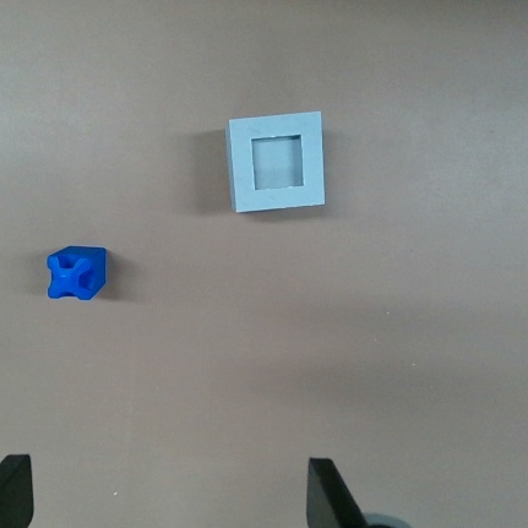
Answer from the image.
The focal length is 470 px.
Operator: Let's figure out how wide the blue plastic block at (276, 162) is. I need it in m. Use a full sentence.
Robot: The breadth of the blue plastic block at (276, 162) is about 0.09 m.
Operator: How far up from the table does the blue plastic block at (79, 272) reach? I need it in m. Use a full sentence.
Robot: The blue plastic block at (79, 272) rises 0.09 m from the table.
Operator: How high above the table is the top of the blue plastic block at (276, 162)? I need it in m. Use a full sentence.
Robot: The top of the blue plastic block at (276, 162) is 0.08 m above the table.
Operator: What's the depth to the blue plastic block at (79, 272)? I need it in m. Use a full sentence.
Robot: The blue plastic block at (79, 272) sits 0.48 m from the camera.
